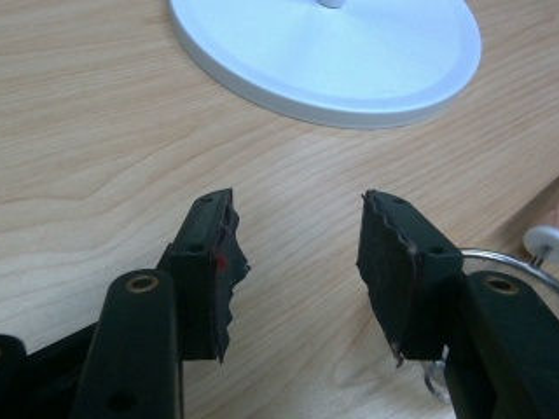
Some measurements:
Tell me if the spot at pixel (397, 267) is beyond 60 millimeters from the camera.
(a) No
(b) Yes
b

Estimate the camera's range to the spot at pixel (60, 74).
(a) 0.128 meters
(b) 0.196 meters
b

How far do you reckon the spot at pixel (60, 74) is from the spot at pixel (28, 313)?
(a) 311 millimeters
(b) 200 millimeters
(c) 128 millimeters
c

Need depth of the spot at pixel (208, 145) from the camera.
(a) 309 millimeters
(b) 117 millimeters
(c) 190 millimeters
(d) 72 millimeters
c

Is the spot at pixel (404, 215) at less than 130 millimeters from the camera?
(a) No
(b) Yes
b

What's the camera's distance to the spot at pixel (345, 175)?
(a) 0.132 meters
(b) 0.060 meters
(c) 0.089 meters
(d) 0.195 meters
d

